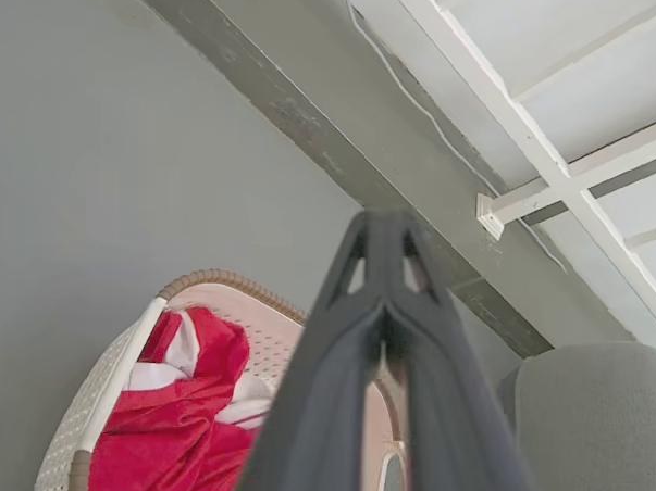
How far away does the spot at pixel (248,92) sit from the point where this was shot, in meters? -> 0.760 m.
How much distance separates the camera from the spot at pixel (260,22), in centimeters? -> 73.6 cm.
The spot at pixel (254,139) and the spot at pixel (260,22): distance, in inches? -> 6.6 in.
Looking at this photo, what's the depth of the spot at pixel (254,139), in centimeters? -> 74.7 cm.
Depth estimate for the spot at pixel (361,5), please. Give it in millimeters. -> 971 mm.
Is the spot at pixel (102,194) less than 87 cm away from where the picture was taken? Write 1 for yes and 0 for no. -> 1
